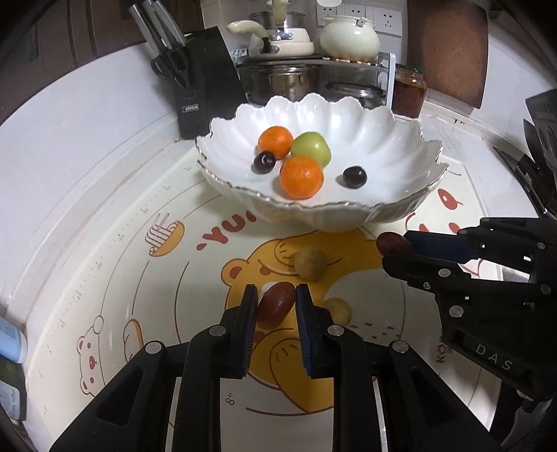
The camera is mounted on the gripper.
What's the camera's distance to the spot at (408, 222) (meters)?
0.201

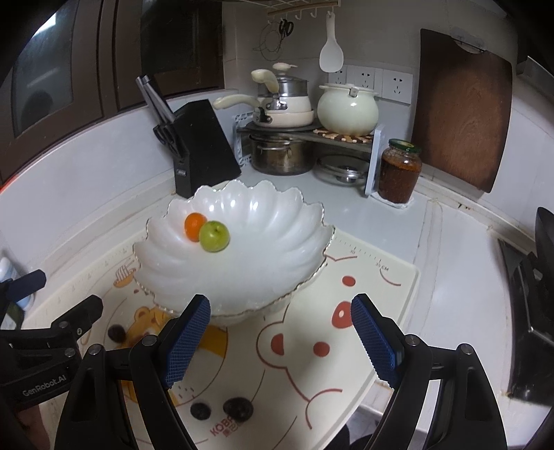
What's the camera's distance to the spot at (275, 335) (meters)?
0.236

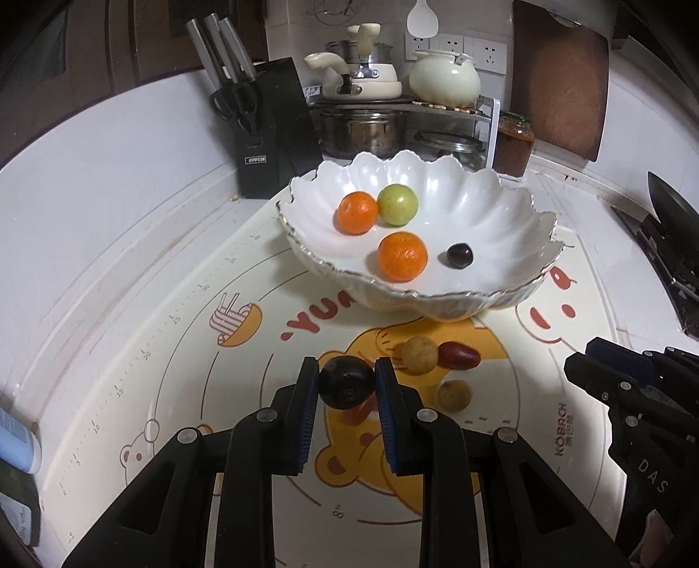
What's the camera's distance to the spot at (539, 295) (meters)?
0.233

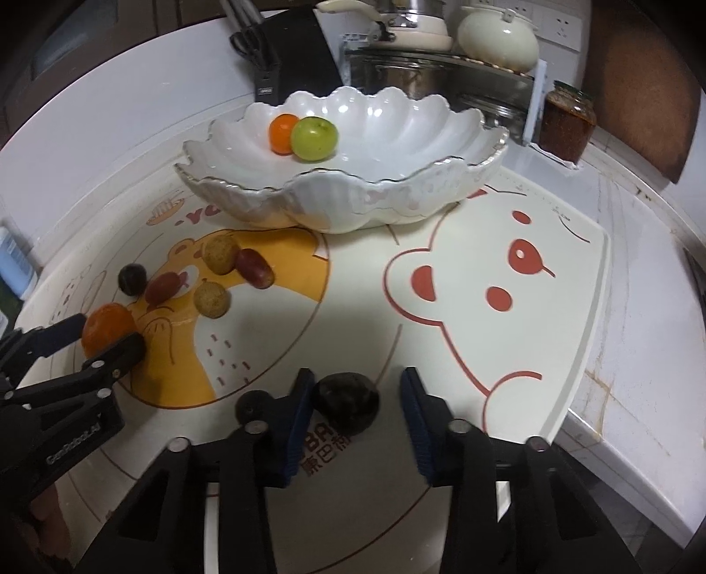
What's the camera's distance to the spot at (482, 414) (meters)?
0.116

